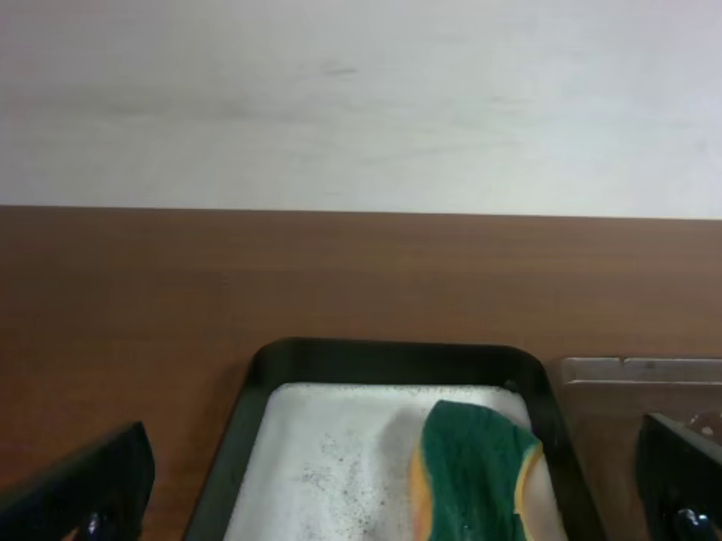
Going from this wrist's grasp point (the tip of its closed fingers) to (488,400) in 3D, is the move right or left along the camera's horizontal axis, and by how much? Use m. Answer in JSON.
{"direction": "right", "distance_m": 0.081}

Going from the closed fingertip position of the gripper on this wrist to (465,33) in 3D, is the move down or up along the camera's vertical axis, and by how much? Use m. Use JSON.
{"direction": "up", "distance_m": 0.298}

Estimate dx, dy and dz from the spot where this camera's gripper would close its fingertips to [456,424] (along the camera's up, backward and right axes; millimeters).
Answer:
(-55, -183, 49)

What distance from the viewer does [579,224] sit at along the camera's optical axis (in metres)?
0.61

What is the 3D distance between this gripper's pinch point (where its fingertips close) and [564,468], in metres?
0.22

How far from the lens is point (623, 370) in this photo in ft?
1.16

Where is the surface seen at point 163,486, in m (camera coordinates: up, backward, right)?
(-0.124, -0.287, -0.113)

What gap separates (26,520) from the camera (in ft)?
0.22

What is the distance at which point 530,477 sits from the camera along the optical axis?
256 mm

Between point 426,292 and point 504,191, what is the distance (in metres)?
0.23

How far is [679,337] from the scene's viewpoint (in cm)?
40.4

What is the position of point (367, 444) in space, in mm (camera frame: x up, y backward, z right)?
(-108, -305, 5)

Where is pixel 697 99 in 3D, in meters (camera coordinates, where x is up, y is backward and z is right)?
(0.206, -0.555, 0.405)

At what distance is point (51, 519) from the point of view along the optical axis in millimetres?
72

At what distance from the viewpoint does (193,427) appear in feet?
1.07

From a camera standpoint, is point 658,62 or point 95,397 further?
point 658,62

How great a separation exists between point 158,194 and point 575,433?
561 millimetres

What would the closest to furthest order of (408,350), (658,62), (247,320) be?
(408,350) < (247,320) < (658,62)

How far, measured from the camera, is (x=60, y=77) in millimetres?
582

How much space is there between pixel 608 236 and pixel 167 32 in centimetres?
56.4

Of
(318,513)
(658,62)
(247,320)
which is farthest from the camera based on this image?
(658,62)

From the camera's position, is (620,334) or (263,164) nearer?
(620,334)

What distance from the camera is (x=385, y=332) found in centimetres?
41.6

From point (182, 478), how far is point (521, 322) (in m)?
0.29

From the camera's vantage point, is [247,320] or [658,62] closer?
[247,320]

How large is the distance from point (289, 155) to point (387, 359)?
0.35 m

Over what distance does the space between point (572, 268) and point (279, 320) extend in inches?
12.37
